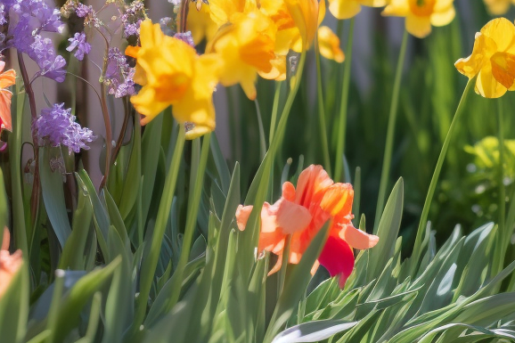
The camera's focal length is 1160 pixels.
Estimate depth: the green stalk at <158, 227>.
80.4 centimeters
